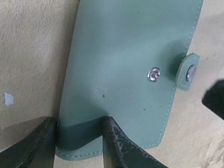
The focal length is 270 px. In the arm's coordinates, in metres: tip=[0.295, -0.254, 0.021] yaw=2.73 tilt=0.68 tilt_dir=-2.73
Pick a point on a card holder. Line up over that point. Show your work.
Card holder: pixel (127, 55)
Spot straight below the gripper: (78, 122)
Offset right in the picture ≈ 0.024 m
Offset up in the picture ≈ 0.038 m
Picture right, in the arm's axes = (cos(yaw), sin(yaw)) = (cos(2.73), sin(2.73)) = (-0.916, 0.400)
Picture up, in the arm's axes = (-sin(yaw), cos(yaw)) = (-0.400, -0.916)
Move = offset right × picture right + offset up × picture up = 0.024 × (-0.916, 0.400) + 0.038 × (-0.400, -0.916) = (-0.037, -0.025) m
Goal = tip + move = (0.295, -0.254) + (-0.037, -0.025) = (0.258, -0.279) m
Distance to move = √((-0.037)² + (-0.025)²) = 0.045 m
Lined up already (within 0.02 m)? 0.045 ≥ 0.02, so no
